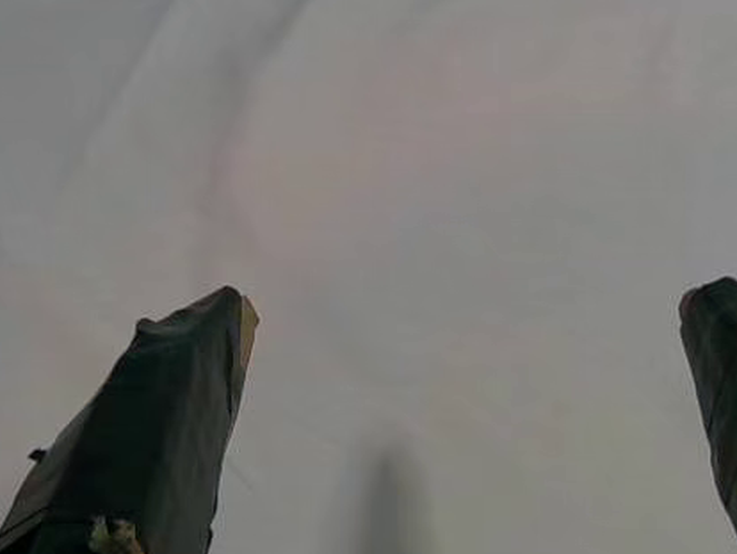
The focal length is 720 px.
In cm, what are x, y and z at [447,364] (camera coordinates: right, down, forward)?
(2.6, 2.8, 23.7)

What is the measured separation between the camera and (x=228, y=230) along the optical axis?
0.893ft

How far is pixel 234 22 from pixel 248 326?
0.953 feet

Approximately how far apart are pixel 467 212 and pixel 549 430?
95mm

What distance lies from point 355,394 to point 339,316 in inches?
1.18

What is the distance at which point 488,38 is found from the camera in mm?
363

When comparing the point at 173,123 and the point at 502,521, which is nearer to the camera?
the point at 502,521

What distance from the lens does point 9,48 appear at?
0.339 meters

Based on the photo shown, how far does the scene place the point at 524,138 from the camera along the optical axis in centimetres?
31.5

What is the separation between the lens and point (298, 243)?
26.9 centimetres

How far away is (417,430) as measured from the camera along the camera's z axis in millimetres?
224

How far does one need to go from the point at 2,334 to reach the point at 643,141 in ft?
0.878

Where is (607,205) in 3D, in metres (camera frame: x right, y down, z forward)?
(0.098, -0.029, 0.290)

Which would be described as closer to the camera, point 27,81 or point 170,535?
point 170,535

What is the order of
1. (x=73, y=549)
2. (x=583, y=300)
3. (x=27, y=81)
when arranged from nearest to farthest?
(x=73, y=549) → (x=583, y=300) → (x=27, y=81)

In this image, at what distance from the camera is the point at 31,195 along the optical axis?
0.280 metres

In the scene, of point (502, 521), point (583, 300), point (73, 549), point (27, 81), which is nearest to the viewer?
point (73, 549)

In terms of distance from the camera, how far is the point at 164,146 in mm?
300

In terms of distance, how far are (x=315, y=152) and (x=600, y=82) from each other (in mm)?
149

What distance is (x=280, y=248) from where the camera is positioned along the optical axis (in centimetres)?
26.7

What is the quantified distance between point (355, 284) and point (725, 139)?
193mm

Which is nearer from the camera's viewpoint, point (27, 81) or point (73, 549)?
point (73, 549)

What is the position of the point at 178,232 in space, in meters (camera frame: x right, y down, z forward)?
(-0.070, -0.017, 0.271)
